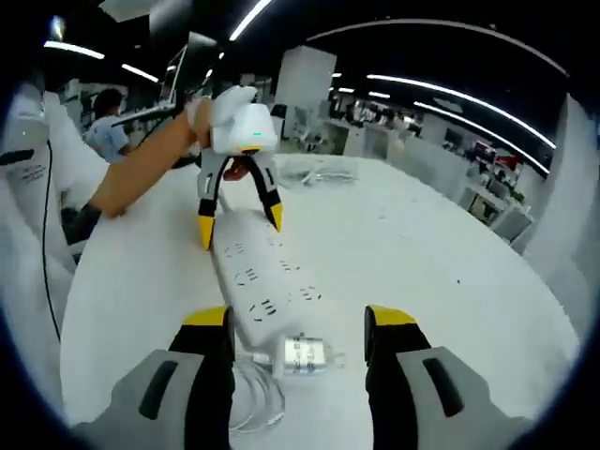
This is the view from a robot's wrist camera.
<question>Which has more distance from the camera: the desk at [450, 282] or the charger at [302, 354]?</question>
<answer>desk</answer>
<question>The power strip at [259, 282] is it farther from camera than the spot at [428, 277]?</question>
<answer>no</answer>
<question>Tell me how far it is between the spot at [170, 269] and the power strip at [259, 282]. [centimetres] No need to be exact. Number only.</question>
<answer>13</answer>
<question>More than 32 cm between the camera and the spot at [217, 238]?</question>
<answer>no</answer>
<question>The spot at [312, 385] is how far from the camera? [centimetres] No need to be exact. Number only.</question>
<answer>13</answer>
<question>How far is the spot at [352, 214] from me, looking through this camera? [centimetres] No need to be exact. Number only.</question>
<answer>41</answer>
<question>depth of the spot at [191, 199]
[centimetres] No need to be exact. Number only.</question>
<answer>36</answer>
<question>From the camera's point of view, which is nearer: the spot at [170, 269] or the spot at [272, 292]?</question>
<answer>spot at [272, 292]</answer>
